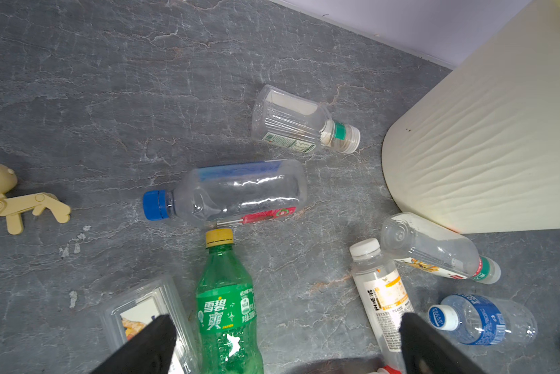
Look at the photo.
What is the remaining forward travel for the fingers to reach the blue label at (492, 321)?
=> 0.146 m
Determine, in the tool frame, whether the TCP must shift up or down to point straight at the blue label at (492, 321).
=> Down
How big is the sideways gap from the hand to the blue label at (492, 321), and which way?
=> Right: 0.294 m
